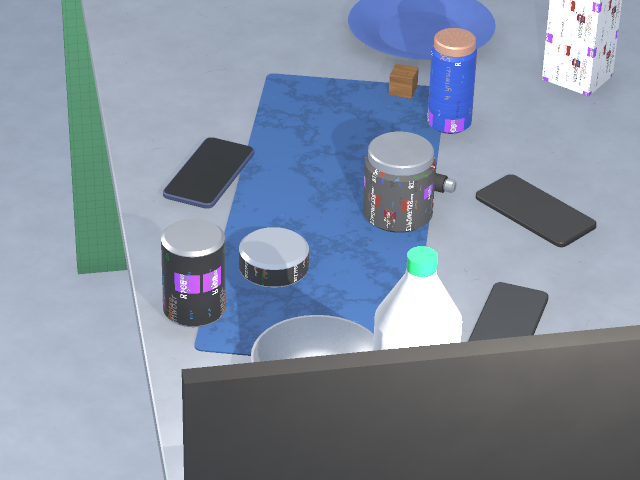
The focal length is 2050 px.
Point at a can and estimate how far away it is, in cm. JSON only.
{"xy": [273, 257], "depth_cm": 246.6}
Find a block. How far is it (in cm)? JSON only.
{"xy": [403, 81], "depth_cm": 281.8}
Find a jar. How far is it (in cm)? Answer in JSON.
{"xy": [399, 182], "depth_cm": 252.2}
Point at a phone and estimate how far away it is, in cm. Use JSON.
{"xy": [536, 210], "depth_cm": 260.9}
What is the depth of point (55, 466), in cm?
341.1
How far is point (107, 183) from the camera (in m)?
3.735
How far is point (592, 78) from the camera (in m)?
2.837
